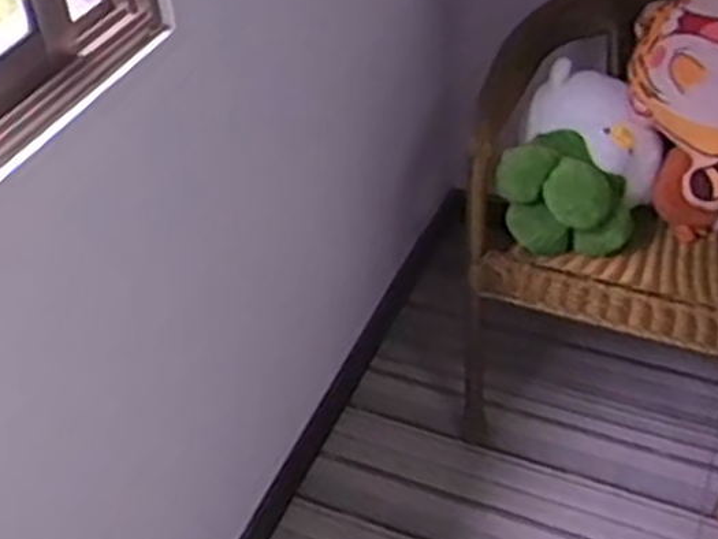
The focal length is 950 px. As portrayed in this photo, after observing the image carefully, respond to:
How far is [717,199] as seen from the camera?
4.992 ft

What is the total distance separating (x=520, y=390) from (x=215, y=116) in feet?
2.73

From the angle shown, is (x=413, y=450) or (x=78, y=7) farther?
(x=413, y=450)

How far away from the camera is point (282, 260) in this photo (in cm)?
200.7

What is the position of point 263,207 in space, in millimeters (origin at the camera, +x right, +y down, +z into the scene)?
(-204, -132, 2007)

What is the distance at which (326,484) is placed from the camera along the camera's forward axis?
5.639 feet

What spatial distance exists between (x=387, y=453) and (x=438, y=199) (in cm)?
59.7

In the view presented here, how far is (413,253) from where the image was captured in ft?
6.69

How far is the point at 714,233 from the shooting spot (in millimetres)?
1605

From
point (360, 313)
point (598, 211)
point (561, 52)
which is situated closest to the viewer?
point (598, 211)

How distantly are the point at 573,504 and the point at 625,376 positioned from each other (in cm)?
31.2

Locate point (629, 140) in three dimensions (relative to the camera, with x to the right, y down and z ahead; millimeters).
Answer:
(448, -214, 1580)

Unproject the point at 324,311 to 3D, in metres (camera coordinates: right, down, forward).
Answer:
(-0.073, 0.088, 2.010)

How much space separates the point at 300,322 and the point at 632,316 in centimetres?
73.7

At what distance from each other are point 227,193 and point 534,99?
703 millimetres

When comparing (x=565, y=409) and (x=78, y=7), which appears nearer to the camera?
(x=78, y=7)

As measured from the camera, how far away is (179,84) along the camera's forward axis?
1959 millimetres

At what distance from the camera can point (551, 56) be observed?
171.0 centimetres

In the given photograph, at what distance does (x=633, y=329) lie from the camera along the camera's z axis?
155.1 centimetres

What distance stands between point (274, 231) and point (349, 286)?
0.649ft

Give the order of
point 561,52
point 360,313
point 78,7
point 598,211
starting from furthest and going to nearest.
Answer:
point 360,313 > point 561,52 > point 598,211 > point 78,7

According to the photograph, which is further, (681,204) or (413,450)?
(413,450)

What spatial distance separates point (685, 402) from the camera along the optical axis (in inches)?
71.27
